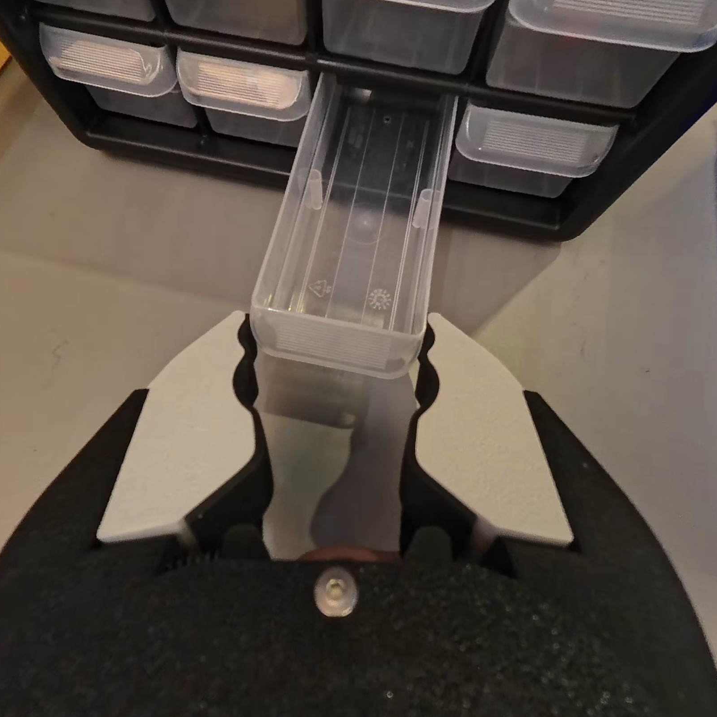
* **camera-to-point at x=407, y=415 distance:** 159 mm
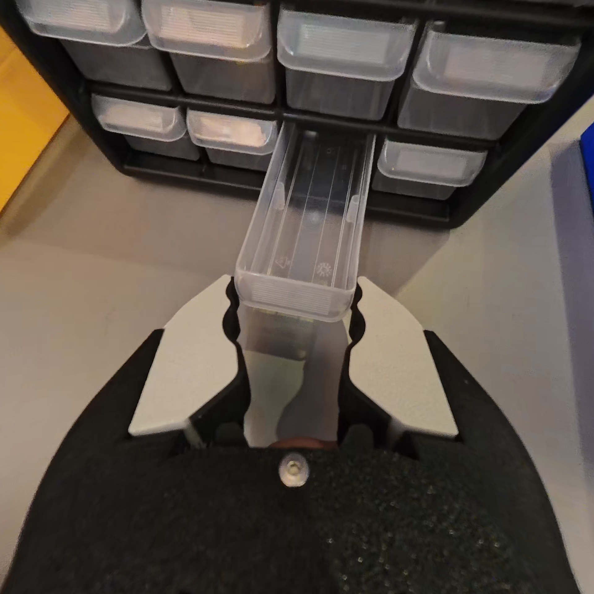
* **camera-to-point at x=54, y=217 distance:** 193 mm
